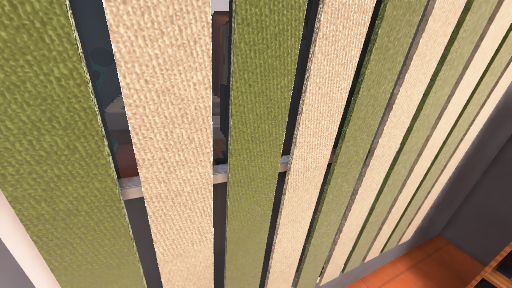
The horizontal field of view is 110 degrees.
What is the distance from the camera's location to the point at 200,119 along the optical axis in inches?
12.88

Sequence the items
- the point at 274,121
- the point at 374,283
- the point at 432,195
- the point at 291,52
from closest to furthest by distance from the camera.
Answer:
the point at 291,52 → the point at 274,121 → the point at 432,195 → the point at 374,283

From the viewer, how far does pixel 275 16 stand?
305 millimetres

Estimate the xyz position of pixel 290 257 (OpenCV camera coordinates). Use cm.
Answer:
(12.8, 42.1, 67.7)

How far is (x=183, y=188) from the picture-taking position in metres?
0.372

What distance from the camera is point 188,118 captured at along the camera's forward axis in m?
0.318

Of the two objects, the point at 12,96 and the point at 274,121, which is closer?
the point at 12,96

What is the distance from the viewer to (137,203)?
429 mm

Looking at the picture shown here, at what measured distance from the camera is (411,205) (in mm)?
974

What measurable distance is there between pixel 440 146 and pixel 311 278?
0.825 meters

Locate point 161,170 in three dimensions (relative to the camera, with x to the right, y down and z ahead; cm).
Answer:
(-17.5, 4.9, 33.8)

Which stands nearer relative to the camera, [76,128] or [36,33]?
[36,33]

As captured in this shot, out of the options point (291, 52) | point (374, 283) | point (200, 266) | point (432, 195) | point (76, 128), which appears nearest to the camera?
point (76, 128)

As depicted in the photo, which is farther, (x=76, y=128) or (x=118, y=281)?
(x=118, y=281)

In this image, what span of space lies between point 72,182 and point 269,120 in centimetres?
35.1

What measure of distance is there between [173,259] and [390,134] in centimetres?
73.1

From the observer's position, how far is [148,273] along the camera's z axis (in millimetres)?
533

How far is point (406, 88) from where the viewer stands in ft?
1.741

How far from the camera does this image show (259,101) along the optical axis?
35.9 cm

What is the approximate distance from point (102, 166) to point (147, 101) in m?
0.131

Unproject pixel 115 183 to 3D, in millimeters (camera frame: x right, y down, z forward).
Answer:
(-242, 68, 315)

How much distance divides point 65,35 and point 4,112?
0.404 ft

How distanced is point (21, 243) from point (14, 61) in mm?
307
